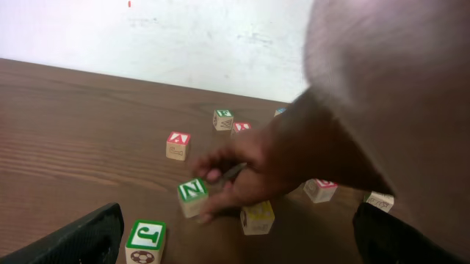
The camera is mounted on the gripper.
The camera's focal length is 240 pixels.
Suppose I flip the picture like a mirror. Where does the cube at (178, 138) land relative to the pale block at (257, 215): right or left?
Right.
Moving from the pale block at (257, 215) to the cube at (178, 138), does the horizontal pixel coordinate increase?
No.
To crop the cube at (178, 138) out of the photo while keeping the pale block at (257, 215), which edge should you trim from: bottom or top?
Top.
